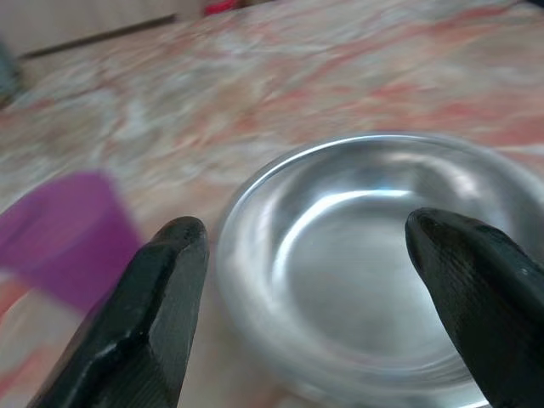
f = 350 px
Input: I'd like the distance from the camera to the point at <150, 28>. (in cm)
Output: 99.3 cm.
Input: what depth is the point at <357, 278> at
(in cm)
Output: 20.4 cm.
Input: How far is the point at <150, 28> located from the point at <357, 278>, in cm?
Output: 104.3 cm.
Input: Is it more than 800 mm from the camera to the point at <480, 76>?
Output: No.
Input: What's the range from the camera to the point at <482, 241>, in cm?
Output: 7.2 cm.
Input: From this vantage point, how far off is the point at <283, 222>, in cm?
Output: 23.3 cm.
